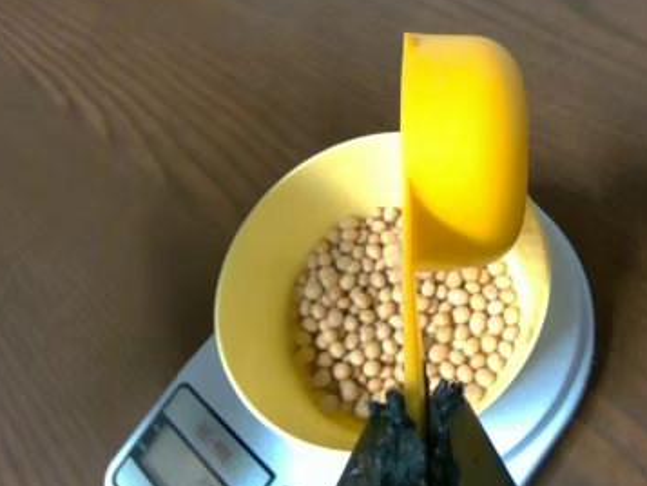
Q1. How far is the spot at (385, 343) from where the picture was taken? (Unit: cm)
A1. 22.3 centimeters

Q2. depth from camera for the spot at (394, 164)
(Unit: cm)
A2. 23.3 centimeters

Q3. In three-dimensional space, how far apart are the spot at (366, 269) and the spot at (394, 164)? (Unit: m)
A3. 0.044 meters

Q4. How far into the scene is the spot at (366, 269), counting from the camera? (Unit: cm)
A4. 23.8 centimeters

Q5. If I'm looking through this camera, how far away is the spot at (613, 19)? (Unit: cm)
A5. 31.7 centimeters

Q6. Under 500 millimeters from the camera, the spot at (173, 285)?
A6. yes

